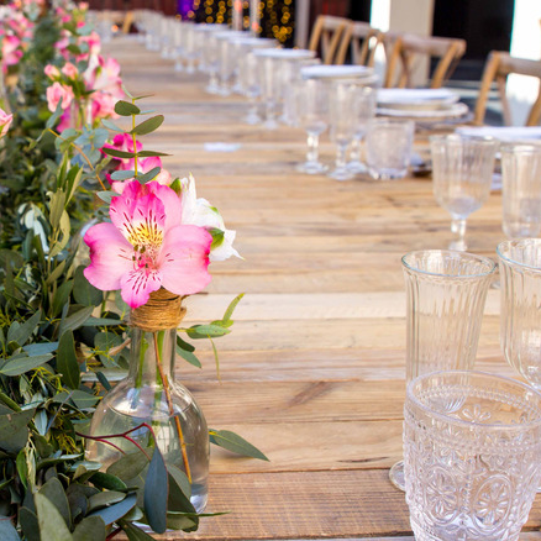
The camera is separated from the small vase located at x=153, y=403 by 113.4 centimeters.
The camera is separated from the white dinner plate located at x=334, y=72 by 341.6 centimeters.
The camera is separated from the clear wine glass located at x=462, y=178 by 178.7 centimeters.
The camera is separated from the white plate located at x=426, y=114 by 263.5 centimeters.
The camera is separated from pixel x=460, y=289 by 121.0 centimeters.
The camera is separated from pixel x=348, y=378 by 139.7 centimeters.
